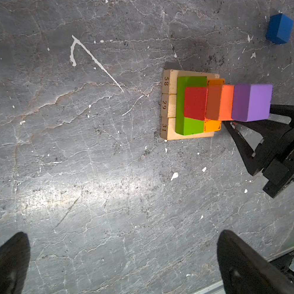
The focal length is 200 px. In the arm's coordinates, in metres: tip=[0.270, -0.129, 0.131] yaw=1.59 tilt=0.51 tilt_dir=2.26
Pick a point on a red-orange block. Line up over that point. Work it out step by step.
Red-orange block: pixel (220, 103)
Going straight down, the gripper lands at: (74, 166)
Gap right in the image ≈ 0.111 m
Gap up in the image ≈ 0.060 m
Image right, in the arm's axes = (cos(yaw), sin(yaw)) = (cos(1.59), sin(1.59)) = (-0.019, 1.000)
Image up, in the arm's axes = (-sin(yaw), cos(yaw)) = (-1.000, -0.019)
Move = gap right × image right + gap up × image up = 0.111 × (-0.019, 1.000) + 0.060 × (-1.000, -0.019) = (-0.062, 0.110) m
Target = tip + move = (0.270, -0.129) + (-0.062, 0.110) = (0.208, -0.019) m
Length of the move = √((-0.062)² + 0.110²) = 0.126 m
Lined up to begin with (within 0.02 m)? 0.126 ≥ 0.02, so no
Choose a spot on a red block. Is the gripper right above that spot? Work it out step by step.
Red block: pixel (196, 103)
Going straight down, the gripper lands at: (74, 166)
Gap right in the image ≈ 0.111 m
Gap up in the image ≈ 0.059 m
Image right, in the arm's axes = (cos(yaw), sin(yaw)) = (cos(1.59), sin(1.59)) = (-0.019, 1.000)
Image up, in the arm's axes = (-sin(yaw), cos(yaw)) = (-1.000, -0.019)
Move = gap right × image right + gap up × image up = 0.111 × (-0.019, 1.000) + 0.059 × (-1.000, -0.019) = (-0.061, 0.110) m
Target = tip + move = (0.270, -0.129) + (-0.061, 0.110) = (0.209, -0.019) m
Length of the move = √((-0.061)² + 0.110²) = 0.126 m
Lined up (within 0.02 m)? 0.126 ≥ 0.02, so no
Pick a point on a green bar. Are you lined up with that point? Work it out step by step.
Green bar: pixel (190, 126)
Going straight down, the gripper lands at: (74, 166)
Gap right in the image ≈ 0.123 m
Gap up in the image ≈ 0.035 m
Image right, in the arm's axes = (cos(yaw), sin(yaw)) = (cos(1.59), sin(1.59)) = (-0.019, 1.000)
Image up, in the arm's axes = (-sin(yaw), cos(yaw)) = (-1.000, -0.019)
Move = gap right × image right + gap up × image up = 0.123 × (-0.019, 1.000) + 0.035 × (-1.000, -0.019) = (-0.037, 0.122) m
Target = tip + move = (0.270, -0.129) + (-0.037, 0.122) = (0.233, -0.007) m
Length of the move = √((-0.037)² + 0.122²) = 0.127 m
Lined up (within 0.02 m)? 0.127 ≥ 0.02, so no
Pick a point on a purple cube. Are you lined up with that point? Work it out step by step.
Purple cube: pixel (251, 101)
Going straight down, the gripper lands at: (74, 166)
Gap right in the image ≈ 0.130 m
Gap up in the image ≈ 0.061 m
Image right, in the arm's axes = (cos(yaw), sin(yaw)) = (cos(1.59), sin(1.59)) = (-0.019, 1.000)
Image up, in the arm's axes = (-sin(yaw), cos(yaw)) = (-1.000, -0.019)
Move = gap right × image right + gap up × image up = 0.130 × (-0.019, 1.000) + 0.061 × (-1.000, -0.019) = (-0.063, 0.129) m
Target = tip + move = (0.270, -0.129) + (-0.063, 0.129) = (0.207, 0.000) m
Length of the move = √((-0.063)² + 0.129²) = 0.144 m
Lined up (within 0.02 m)? 0.144 ≥ 0.02, so no
